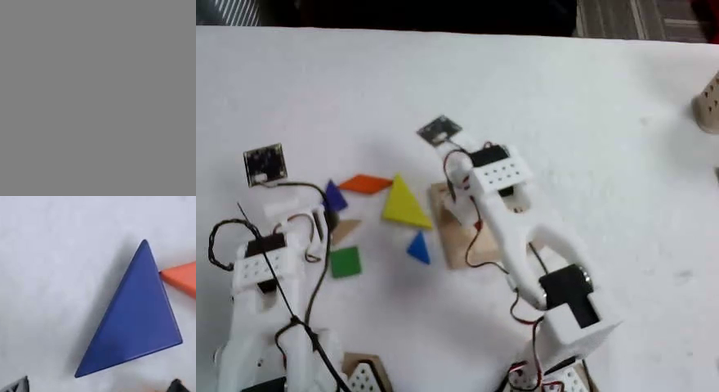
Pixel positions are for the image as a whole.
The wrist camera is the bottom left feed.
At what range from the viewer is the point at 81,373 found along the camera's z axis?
13.4 centimetres

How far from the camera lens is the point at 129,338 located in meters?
0.14

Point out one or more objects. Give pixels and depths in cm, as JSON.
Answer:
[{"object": "dark blue triangle", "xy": [134, 318], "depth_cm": 14.2}]

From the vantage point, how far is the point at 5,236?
0.485ft

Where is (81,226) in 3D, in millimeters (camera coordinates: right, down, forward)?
(-7, -29, 153)

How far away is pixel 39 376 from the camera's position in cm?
14.0

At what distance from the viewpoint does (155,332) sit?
0.14m

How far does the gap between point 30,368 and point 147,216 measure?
8.1 cm

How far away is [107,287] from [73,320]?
0.066ft

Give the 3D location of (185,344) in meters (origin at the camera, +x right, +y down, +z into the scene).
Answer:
(0.036, 0.021, 0.151)

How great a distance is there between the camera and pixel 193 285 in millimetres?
151

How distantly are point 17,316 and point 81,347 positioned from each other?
1.16 inches

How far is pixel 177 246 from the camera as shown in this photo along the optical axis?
0.16 m

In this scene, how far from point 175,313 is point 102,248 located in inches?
1.62

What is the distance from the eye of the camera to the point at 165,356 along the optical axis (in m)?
0.15

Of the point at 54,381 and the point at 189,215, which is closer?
the point at 54,381
